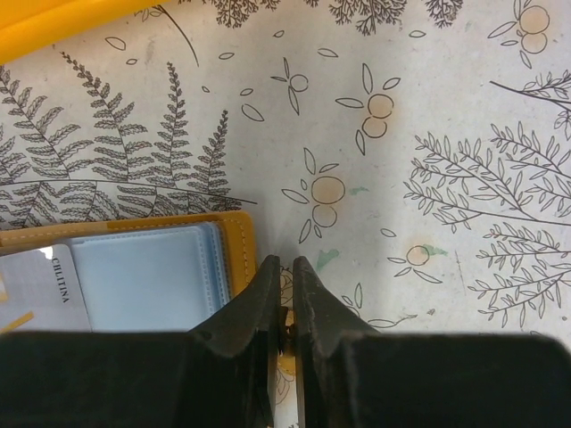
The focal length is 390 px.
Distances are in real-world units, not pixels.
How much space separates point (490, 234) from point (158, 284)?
12.8 cm

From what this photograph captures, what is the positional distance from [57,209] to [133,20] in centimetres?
8.2

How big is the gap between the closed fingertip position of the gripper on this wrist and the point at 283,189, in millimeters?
30

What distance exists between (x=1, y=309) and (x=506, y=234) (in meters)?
0.197

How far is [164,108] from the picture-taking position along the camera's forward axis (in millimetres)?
151

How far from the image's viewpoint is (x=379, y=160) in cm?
14.6

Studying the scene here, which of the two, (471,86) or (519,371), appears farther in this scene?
(471,86)

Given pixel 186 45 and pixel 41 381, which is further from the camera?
pixel 186 45

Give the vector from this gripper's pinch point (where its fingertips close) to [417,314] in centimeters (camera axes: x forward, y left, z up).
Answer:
(0.2, -5.1, -2.0)

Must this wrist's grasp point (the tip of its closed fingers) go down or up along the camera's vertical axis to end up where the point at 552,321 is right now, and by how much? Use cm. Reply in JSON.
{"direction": "down", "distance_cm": 2.2}

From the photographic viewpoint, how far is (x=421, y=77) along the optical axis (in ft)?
0.464

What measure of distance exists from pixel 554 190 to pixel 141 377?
0.159 meters

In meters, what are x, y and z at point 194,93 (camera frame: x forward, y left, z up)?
(0.149, 0.035, 0.047)

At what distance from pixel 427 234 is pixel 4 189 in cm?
17.3

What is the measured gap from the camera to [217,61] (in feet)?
0.484

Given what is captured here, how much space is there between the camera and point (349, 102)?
5.70 inches

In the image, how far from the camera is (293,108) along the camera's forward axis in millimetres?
147

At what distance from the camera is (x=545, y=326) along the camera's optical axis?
14.7 cm

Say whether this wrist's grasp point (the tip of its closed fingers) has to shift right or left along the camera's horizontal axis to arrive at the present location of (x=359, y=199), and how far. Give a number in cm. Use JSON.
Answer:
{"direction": "right", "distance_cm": 2.8}

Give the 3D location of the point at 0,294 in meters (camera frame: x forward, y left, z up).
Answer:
(0.148, 0.110, -0.031)

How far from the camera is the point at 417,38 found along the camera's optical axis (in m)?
0.140

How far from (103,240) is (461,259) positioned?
137 mm

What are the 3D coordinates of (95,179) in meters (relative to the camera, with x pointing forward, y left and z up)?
(0.156, 0.077, 0.014)

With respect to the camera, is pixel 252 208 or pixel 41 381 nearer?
pixel 41 381

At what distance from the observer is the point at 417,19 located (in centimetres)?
14.0
